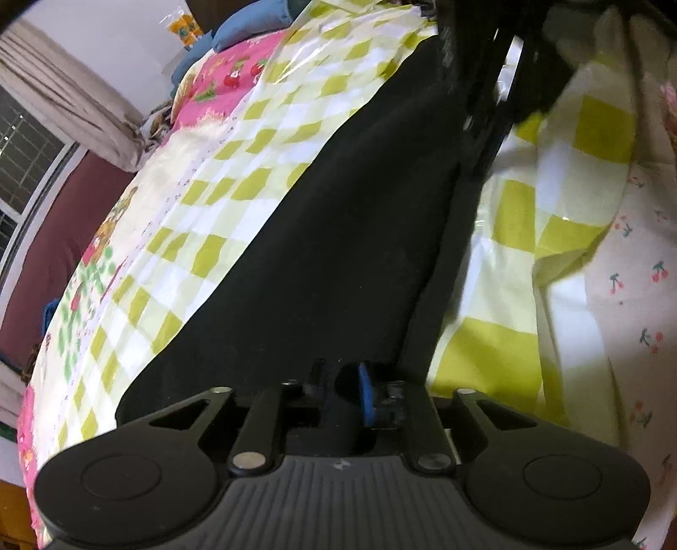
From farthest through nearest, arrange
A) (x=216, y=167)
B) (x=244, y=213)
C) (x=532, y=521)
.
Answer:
1. (x=216, y=167)
2. (x=244, y=213)
3. (x=532, y=521)

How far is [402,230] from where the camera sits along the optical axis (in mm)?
192

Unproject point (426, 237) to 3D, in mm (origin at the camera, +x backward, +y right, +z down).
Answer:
(-186, 52, -35)

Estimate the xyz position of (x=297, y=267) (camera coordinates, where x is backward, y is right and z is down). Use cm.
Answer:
(-21.5, -3.0, -1.9)

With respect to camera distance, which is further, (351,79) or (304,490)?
(351,79)

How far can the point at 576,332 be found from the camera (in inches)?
5.28

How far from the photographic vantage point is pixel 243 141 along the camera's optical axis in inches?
19.81

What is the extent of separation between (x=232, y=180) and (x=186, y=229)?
103 mm

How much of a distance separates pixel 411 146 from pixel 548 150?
0.104 meters

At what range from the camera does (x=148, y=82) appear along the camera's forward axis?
1480 millimetres

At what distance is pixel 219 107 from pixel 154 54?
1.685 m

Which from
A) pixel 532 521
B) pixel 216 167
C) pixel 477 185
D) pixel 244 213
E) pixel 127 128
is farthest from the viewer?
pixel 127 128

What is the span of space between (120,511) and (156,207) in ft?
2.246

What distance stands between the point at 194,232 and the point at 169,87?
2.033 m

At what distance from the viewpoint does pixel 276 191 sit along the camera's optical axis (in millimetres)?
337

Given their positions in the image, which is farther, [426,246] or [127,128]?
[127,128]

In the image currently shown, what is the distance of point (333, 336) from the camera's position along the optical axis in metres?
0.185

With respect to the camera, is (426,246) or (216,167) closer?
(426,246)

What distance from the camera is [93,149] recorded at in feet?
4.316

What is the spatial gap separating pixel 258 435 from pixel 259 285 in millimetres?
163

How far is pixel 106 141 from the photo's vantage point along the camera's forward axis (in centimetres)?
134.9

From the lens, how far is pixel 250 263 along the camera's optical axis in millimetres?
241

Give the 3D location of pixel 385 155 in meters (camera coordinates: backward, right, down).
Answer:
(-0.213, 0.032, -0.101)
